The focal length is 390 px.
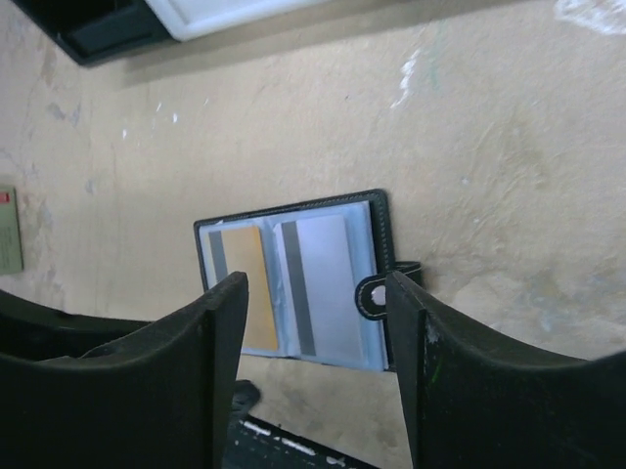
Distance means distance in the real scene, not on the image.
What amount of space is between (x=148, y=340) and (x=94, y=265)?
0.37 m

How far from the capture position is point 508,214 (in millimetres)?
179

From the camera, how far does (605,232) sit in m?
0.16

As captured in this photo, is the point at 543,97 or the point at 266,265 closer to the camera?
the point at 543,97

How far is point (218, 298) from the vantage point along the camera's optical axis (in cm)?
11.3

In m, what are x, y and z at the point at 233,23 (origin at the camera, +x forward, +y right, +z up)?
(0.215, -0.049, 0.122)

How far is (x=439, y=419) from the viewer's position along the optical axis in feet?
0.28

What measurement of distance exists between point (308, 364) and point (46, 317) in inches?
6.02

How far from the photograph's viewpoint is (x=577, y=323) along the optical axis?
0.17 m

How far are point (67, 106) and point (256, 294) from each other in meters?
0.30

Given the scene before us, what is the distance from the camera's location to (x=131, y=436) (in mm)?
62

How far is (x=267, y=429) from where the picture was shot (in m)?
0.29

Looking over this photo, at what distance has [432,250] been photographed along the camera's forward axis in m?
0.20

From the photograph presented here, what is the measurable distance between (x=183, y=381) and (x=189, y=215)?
241 millimetres

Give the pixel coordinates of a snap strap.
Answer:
[375,293]

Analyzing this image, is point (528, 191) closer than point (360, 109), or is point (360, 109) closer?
point (528, 191)

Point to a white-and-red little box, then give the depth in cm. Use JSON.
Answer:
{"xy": [8, 230], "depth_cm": 47.9}

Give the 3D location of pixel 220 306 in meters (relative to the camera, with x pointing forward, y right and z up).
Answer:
(0.108, -0.028, -0.019)
